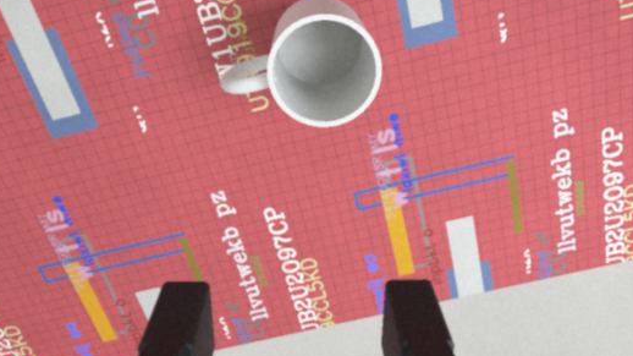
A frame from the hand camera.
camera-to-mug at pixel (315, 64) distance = 41 cm.
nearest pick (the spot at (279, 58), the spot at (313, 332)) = The spot at (279, 58).
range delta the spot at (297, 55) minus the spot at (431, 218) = -7 cm.
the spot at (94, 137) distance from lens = 44 cm.
